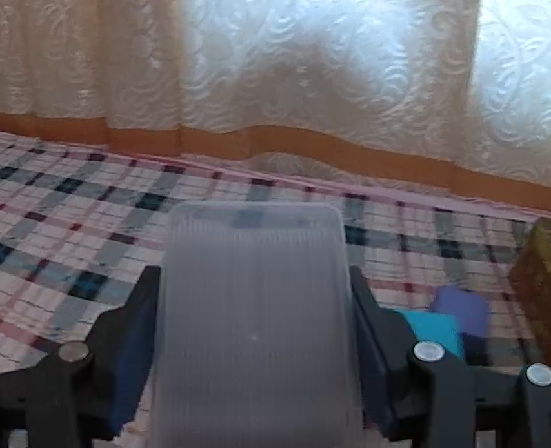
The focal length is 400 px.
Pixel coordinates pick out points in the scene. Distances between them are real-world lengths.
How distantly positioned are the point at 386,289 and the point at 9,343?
24.1cm

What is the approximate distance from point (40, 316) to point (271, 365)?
0.580 ft

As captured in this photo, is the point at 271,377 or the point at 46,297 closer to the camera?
the point at 271,377

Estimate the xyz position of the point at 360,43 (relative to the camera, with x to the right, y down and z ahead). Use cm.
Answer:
(7.6, -15.5, 31.4)

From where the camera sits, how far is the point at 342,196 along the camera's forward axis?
35.0 cm

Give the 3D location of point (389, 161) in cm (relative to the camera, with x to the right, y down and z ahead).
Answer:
(11.1, -5.9, 36.8)

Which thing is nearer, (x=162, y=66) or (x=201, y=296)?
(x=201, y=296)

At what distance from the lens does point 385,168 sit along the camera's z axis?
37.3 centimetres

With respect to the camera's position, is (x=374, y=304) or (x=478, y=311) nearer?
(x=374, y=304)

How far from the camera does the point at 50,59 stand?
1.100ft

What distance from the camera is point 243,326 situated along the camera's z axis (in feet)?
0.33

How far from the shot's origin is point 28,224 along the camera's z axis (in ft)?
0.88

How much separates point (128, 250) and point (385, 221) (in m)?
0.21

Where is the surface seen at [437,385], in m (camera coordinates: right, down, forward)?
(0.032, 0.033, 0.070)

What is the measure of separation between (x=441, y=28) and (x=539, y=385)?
0.973ft

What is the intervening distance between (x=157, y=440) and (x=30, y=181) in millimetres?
316

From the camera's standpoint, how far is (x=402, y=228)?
12.78 inches

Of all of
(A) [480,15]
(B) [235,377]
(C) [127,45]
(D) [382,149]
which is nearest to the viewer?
(B) [235,377]

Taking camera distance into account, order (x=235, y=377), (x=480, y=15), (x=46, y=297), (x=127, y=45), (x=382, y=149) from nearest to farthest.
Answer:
(x=235, y=377), (x=46, y=297), (x=480, y=15), (x=127, y=45), (x=382, y=149)

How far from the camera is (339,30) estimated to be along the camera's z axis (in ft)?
1.05

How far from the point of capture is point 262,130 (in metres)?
0.39

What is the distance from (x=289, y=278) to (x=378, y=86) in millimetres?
274

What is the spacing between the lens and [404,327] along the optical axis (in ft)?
0.30
